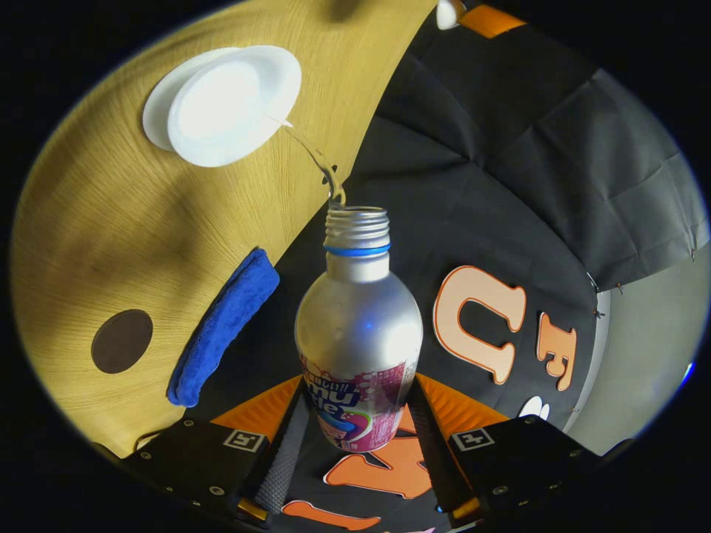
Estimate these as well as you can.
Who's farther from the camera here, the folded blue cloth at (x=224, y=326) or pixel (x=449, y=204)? pixel (x=449, y=204)
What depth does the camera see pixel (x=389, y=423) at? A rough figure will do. 11 cm
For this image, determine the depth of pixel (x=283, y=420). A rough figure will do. 8 cm
